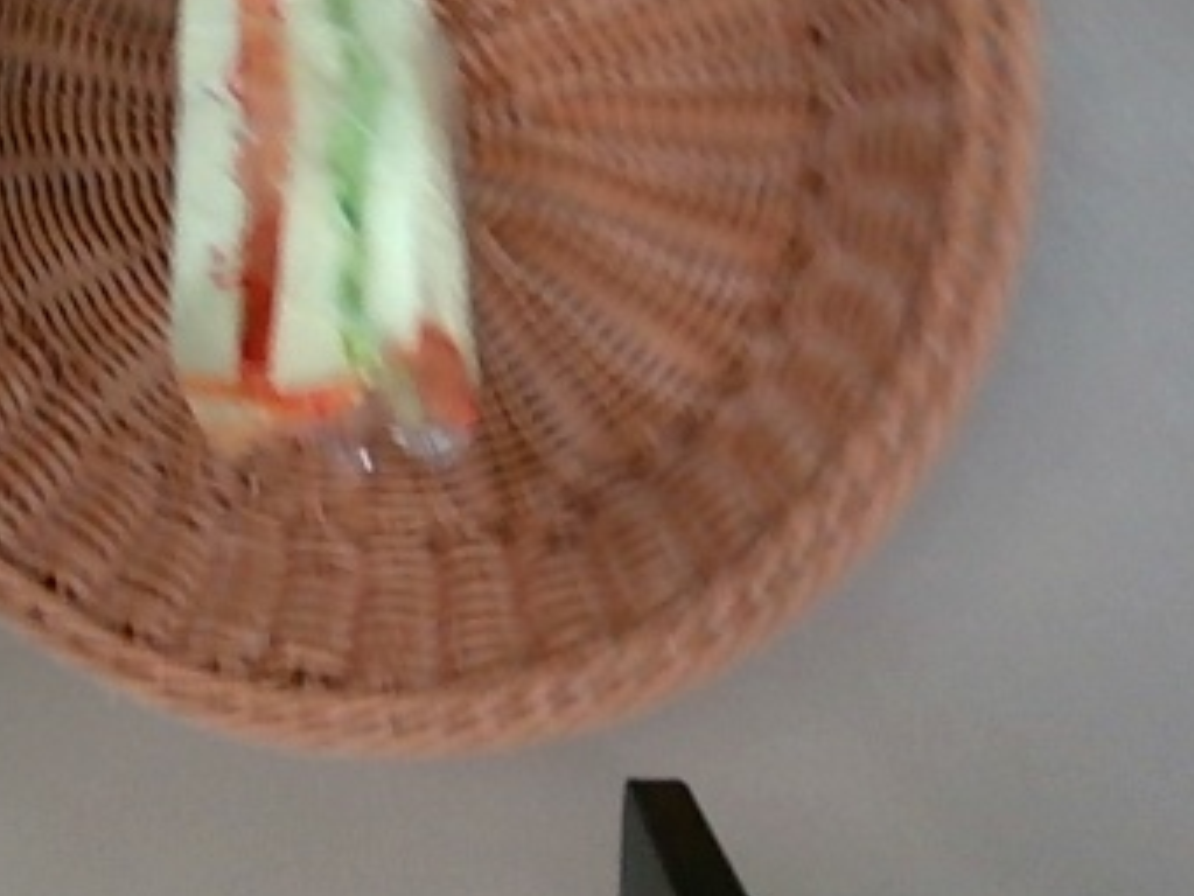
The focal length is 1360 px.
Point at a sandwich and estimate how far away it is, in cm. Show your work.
Pixel: (320, 148)
Opposite edges: (176, 126), (456, 126)
Apparent size = 456 - 176 = 280 px
True size ≈ 5.6 cm
Depth = focal length · true size / apparent size = 1360 · 5.6 / 280 = 27.2 cm
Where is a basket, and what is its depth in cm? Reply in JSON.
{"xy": [761, 456], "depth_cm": 32.5}
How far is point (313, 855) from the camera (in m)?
0.393
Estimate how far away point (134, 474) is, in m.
0.365
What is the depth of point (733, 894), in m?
0.119
